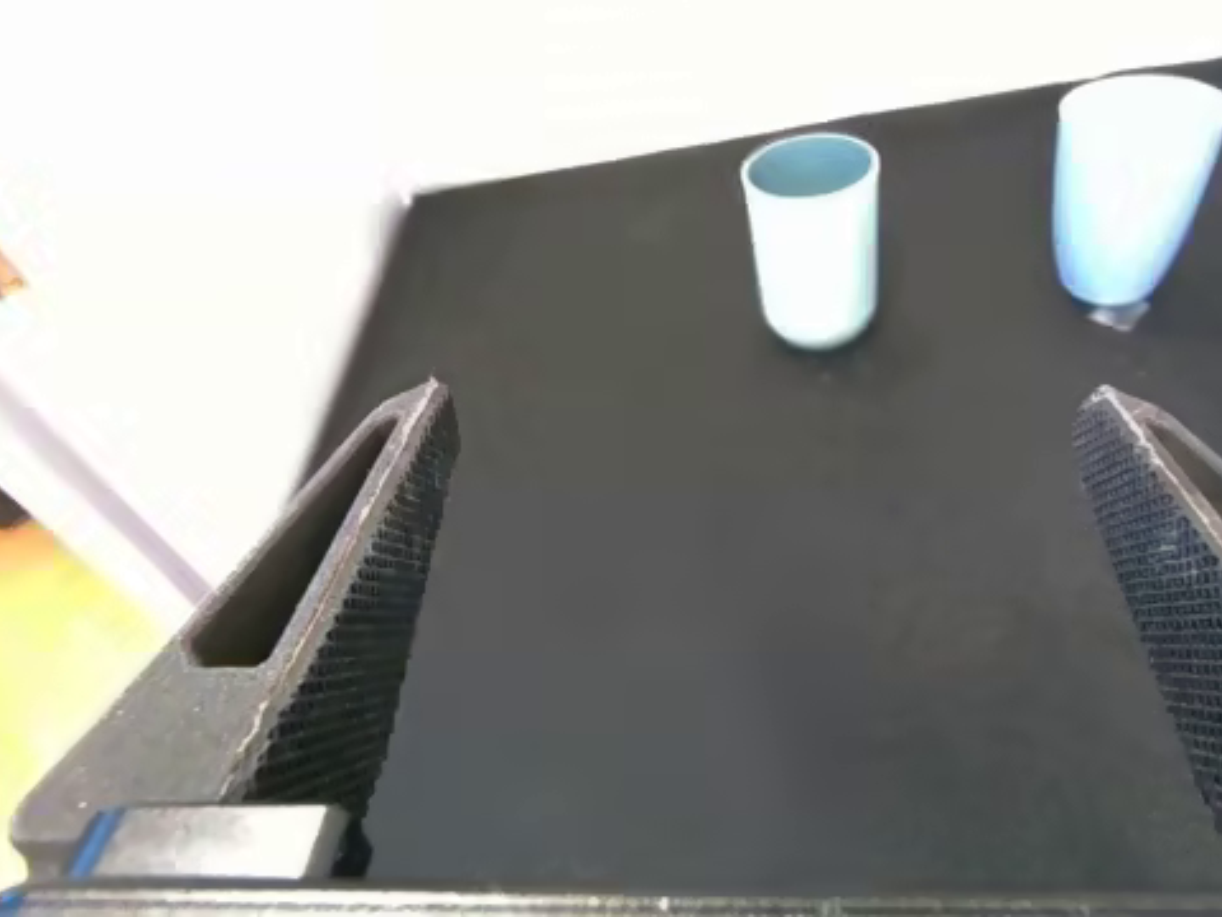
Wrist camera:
Input: Depth reading at the pale blue cup at (1144, 123)?
(a) 16.9 inches
(b) 26.6 inches
Output: a
Input: Please tell me how long the pale blue cup at (1144, 123) is.
(a) 1.1 inches
(b) 2.3 inches
(c) 4.6 inches
Output: c
